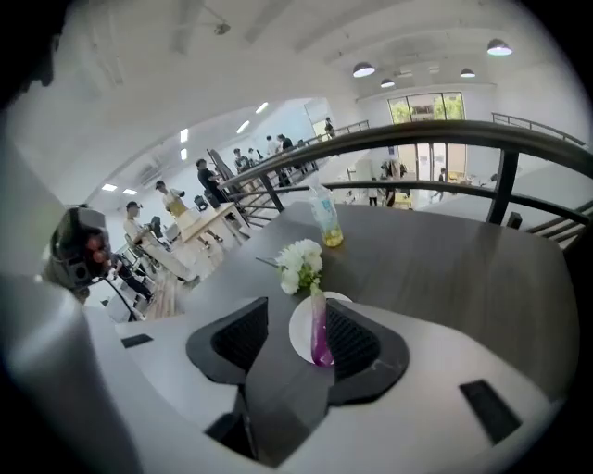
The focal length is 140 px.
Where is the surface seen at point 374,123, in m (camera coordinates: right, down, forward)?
(3.322, -4.632, 4.572)

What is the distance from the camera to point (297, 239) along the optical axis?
552 mm

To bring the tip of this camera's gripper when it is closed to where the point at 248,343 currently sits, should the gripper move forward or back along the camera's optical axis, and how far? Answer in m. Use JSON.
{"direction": "back", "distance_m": 0.032}

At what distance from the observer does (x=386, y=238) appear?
37.4 cm

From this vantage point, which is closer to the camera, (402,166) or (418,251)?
(418,251)

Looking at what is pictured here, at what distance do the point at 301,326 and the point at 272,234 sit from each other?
443 millimetres

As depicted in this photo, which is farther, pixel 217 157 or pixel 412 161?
pixel 412 161

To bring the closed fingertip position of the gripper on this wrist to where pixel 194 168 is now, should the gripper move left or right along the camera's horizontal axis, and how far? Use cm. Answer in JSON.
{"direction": "left", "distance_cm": 449.7}

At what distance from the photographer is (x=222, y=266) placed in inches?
24.22

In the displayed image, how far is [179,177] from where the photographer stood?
4801mm

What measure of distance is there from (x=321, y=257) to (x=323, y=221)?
117 mm

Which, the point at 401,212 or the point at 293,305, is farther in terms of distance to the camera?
the point at 401,212

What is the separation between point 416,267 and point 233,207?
1879 mm

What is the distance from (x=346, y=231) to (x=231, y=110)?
118.34 inches

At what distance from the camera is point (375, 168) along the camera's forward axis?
18.583 feet

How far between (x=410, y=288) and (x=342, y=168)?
4.49m

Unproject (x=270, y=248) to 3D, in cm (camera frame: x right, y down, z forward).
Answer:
(-10.8, 6.5, 57.6)

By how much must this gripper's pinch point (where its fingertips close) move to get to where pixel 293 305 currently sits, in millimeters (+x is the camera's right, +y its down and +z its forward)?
(0, 135, 231)

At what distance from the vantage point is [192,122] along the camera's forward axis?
160.7 centimetres

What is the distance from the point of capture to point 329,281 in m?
0.35

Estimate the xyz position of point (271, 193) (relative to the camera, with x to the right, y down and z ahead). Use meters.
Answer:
(-0.215, -0.357, 1.213)

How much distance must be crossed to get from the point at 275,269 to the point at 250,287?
105 mm

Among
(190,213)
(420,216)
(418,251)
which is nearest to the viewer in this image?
(418,251)

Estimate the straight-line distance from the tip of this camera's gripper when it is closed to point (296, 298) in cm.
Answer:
27.2

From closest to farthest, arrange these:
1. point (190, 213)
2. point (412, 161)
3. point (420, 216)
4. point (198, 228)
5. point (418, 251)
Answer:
point (418, 251) < point (420, 216) < point (198, 228) < point (190, 213) < point (412, 161)

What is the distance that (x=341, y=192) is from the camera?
4.36 meters

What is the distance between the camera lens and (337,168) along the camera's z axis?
3909 millimetres
